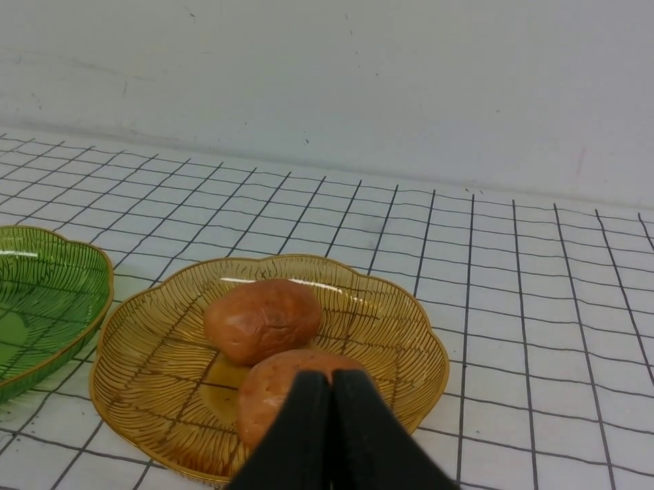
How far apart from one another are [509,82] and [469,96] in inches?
1.91

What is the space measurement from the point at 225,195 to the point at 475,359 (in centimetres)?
39.4

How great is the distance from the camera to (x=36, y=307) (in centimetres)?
54.4

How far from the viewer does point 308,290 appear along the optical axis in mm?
504

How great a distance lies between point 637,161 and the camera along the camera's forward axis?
0.750 metres

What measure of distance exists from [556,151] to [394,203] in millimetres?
207

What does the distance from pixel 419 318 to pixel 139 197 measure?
424 millimetres

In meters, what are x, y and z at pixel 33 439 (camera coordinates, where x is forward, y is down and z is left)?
(0.414, 0.132, 0.199)

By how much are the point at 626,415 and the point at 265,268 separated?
12.11 inches

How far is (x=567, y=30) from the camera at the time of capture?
702 millimetres

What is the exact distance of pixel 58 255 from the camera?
57.1 cm

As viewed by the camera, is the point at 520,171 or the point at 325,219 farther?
the point at 520,171

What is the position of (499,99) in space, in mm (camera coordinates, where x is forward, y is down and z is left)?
(757, -175, -208)

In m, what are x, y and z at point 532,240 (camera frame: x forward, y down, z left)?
(0.693, -0.005, -0.227)

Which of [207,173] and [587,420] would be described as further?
[207,173]

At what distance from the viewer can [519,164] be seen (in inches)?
31.03

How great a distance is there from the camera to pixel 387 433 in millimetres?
89

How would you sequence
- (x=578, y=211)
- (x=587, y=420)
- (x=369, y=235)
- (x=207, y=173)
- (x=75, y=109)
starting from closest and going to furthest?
(x=587, y=420) → (x=369, y=235) → (x=578, y=211) → (x=207, y=173) → (x=75, y=109)

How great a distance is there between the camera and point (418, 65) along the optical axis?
76.1 cm

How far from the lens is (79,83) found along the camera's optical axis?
0.889 m

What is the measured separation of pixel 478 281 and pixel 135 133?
21.91 inches

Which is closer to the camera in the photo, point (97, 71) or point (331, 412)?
point (331, 412)

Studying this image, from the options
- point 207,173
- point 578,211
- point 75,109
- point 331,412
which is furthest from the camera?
point 75,109
